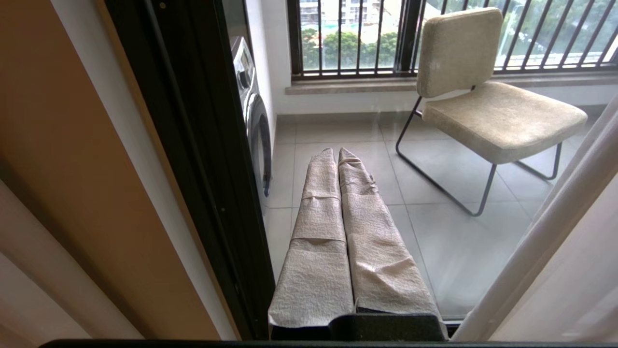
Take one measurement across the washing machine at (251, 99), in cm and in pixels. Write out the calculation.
Physical size ≈ 63.9 cm
Opposite edges: (240, 37), (269, 190)
Size in pixels = √((269 - 240)² + (190 - 37)²) = 156 px
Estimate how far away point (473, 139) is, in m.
1.41
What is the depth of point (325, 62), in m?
2.12
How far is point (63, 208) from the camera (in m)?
0.51
